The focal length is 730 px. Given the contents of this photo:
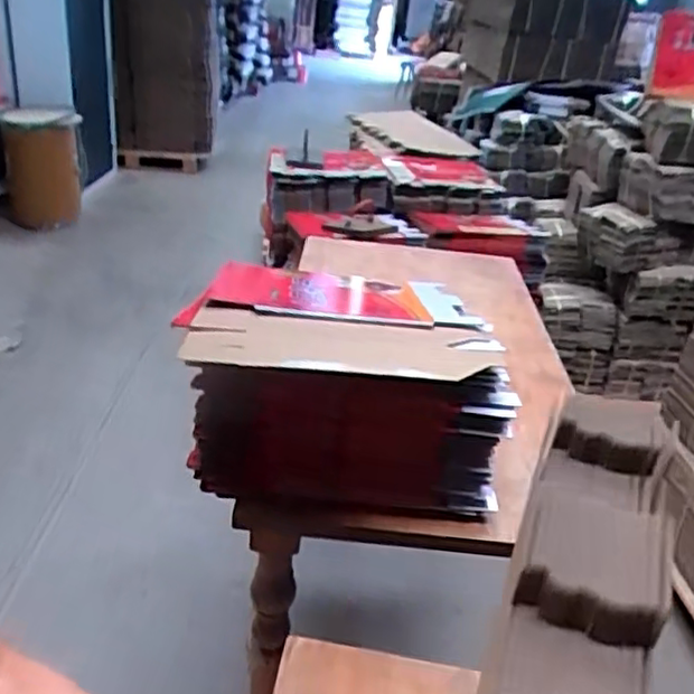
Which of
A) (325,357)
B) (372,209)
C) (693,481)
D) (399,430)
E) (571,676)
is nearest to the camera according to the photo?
(571,676)

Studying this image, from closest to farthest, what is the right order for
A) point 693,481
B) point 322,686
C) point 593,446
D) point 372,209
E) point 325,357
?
point 593,446
point 322,686
point 325,357
point 693,481
point 372,209

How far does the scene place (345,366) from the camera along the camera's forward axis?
2.937 ft

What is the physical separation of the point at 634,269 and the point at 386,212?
3.119 feet

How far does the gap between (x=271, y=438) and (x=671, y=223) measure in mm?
2160

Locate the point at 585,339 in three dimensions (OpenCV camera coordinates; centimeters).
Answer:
(92.6, -2.8, 282.4)

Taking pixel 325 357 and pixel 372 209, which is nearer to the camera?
pixel 325 357

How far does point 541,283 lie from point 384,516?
1920 millimetres

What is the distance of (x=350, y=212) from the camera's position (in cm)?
268.8

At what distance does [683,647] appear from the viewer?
6.424ft

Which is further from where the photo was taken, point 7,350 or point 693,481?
point 7,350

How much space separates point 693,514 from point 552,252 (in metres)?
1.244

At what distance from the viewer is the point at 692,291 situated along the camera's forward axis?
2623 mm

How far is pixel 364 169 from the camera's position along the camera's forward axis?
2.805m

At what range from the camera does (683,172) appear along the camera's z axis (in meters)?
2.579

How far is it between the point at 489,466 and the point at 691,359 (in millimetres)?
1291

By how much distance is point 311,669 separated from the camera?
0.798 metres

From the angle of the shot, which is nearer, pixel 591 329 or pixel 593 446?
pixel 593 446

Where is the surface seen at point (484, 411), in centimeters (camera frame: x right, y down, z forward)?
(18.6, 8.7, 98.9)

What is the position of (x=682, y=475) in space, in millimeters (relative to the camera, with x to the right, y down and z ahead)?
(906, 346, 1968)

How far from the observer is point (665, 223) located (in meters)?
2.651

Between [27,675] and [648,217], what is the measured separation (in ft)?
8.833

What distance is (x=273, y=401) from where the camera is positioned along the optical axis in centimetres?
97.9
